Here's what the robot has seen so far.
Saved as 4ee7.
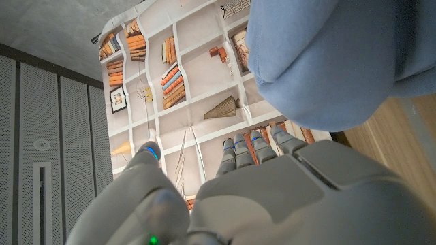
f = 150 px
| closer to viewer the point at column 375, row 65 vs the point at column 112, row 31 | The point at column 375, row 65. |
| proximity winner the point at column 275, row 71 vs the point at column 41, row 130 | The point at column 275, row 71. |
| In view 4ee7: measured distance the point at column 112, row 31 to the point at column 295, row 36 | 98.8 cm. |
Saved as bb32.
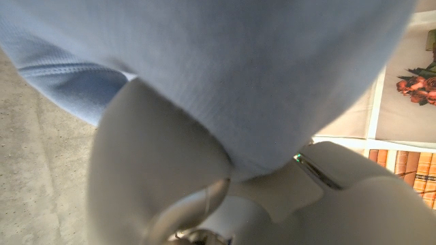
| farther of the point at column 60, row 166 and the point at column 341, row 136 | The point at column 60, row 166. |
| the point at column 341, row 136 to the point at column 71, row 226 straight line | 116.4 cm. |
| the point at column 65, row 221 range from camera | 72.6 cm. |
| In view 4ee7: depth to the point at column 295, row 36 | 10.0 cm. |
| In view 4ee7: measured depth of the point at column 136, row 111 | 66.1 cm. |
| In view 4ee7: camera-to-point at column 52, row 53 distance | 111.7 cm. |
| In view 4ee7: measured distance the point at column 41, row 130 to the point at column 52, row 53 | 53.7 cm. |
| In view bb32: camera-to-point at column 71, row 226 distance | 75.1 cm. |
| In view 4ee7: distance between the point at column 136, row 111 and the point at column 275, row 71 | 66.4 cm. |
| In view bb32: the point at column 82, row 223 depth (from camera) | 79.6 cm. |
